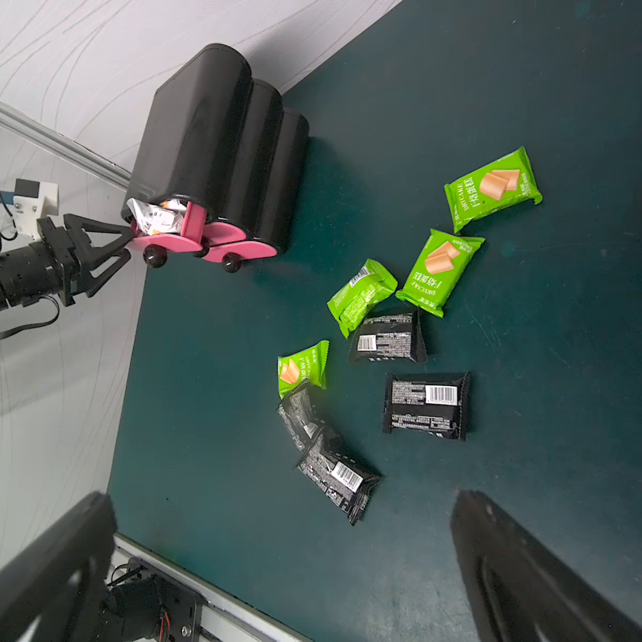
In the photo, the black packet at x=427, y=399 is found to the right of the gripper.
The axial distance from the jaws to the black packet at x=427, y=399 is eight inches.
